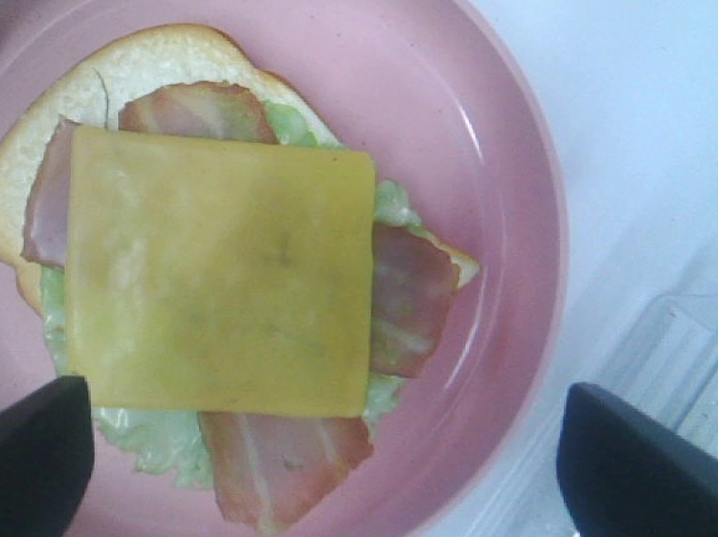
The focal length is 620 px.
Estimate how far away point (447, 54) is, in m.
0.201
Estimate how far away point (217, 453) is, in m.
0.184
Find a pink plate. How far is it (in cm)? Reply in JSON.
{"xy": [403, 68], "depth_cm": 20.8}
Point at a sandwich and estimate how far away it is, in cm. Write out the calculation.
Position in the image: (172, 96)
Opposite edges: (30, 107), (375, 425)
Apparent span = sqrt((375 - 30)^2 + (425 - 107)^2) = 469 px
Physical span ≈ 13.9 cm
Distance = focal length * physical span / apparent span = 620 * 13.9 / 469 = 18.4 cm
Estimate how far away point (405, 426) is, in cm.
21.8
